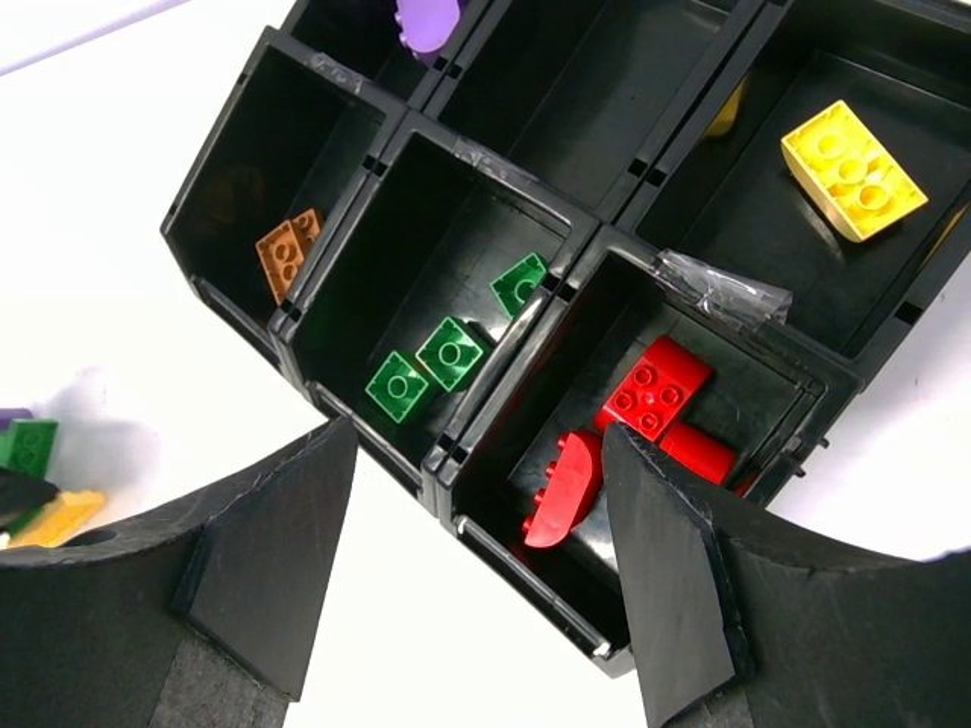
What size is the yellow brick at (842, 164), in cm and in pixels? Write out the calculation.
Actual size: about 6.3 cm
Endpoints: (807, 121), (890, 224)
Size in pixels = sqrt((890 - 807)^2 + (224 - 121)^2) = 132 px
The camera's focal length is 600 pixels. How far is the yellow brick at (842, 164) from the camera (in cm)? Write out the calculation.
Distance from the camera = focal length * actual size / size in pixels = 600 * 6.3 / 132 = 28.6 cm
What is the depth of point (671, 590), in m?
0.089
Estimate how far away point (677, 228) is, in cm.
30.5
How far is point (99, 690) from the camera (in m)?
0.061
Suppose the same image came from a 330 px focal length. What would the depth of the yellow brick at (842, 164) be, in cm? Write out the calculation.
Distance from the camera = focal length * actual size / size in pixels = 330 * 6.3 / 132 = 15.8 cm
